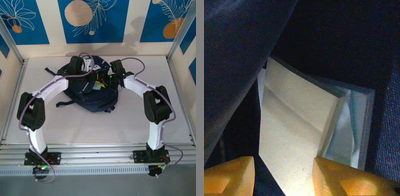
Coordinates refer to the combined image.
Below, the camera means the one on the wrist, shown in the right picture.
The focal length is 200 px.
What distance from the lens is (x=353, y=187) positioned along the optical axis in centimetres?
7.5

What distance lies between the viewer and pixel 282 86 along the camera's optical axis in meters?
0.118

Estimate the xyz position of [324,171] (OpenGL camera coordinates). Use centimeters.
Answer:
(0.9, -2.8, -7.7)

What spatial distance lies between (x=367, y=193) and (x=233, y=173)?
49 mm

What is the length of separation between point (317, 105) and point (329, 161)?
2.7 centimetres

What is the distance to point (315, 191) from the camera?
0.283 ft

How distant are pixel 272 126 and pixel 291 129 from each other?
0.066ft

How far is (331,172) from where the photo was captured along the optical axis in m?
0.076

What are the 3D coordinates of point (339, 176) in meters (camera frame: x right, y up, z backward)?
(0.014, -0.028, -0.074)

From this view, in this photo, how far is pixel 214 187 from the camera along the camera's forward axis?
7.1cm

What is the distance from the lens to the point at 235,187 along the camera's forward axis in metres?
0.062

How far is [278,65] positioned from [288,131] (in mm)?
40

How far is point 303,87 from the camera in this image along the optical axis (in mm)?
104

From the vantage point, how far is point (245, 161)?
80 millimetres

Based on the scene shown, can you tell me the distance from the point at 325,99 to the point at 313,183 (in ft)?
0.127

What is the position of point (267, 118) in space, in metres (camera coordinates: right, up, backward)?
(-0.024, -0.014, -0.135)

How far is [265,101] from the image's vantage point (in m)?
0.134
